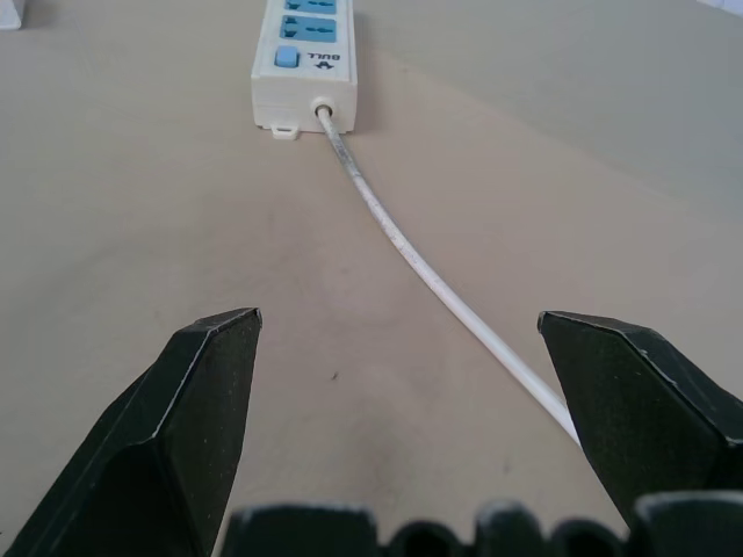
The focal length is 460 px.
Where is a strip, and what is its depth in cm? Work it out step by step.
Pixel: (304, 57)
Endpoints: (252, 69), (356, 69)
Size in pixels = 356 - 252 = 104 px
Actual size ≈ 5.6 cm
Distance = focal length * actual size / size in pixels = 460 * 5.6 / 104 = 24.8 cm
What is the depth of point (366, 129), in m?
0.274
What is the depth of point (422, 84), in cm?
31.6
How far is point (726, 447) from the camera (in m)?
0.058
